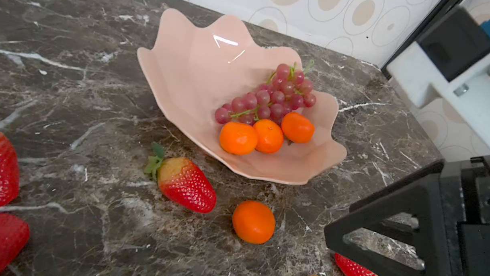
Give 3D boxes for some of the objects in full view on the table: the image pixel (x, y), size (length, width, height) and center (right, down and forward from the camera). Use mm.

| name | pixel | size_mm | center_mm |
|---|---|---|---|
| red strawberry | [179, 180] | [87, 36, 33] | [-67, 38, 259] |

